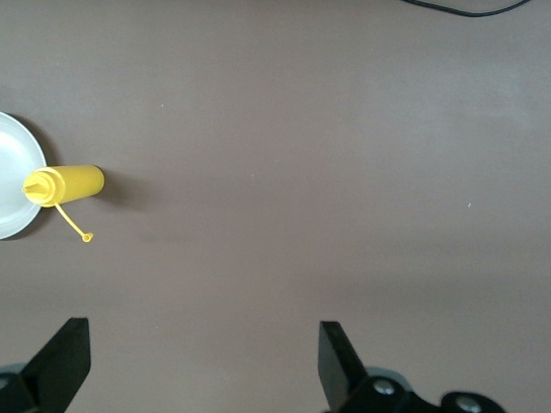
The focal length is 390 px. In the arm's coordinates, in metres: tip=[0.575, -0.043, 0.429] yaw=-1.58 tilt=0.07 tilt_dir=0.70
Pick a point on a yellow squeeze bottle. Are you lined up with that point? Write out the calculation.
Yellow squeeze bottle: at (52, 185)
Going straight down, the gripper lands at: (236, 208)
Error right in the image: about -0.207 m
Error up in the image: about 0.045 m
Image right, in the arm's axes = (cos(yaw), sin(yaw)) = (cos(-1.58), sin(-1.58)) = (-0.009, -1.000)
Image up, in the arm's axes = (-sin(yaw), cos(yaw)) = (1.000, -0.009)
Move = error right * image right + error up * image up = -0.207 * (-0.009, -1.000) + 0.045 * (1.000, -0.009) = (0.047, 0.207) m
Goal = tip + move = (0.575, -0.043) + (0.047, 0.207) = (0.622, 0.164) m
Distance to move = sqrt(0.047^2 + 0.207^2) = 0.212 m
Lined up (within 0.02 m)? 0.212 >= 0.02, so no
